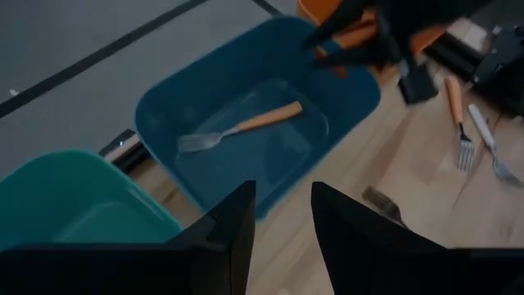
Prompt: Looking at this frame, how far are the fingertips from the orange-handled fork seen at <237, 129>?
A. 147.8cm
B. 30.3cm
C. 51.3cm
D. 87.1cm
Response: B

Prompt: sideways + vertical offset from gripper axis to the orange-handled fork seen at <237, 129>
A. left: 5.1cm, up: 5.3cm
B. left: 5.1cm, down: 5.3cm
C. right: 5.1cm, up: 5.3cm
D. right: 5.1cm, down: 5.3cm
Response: B

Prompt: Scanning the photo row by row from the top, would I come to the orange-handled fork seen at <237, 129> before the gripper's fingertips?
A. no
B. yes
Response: B

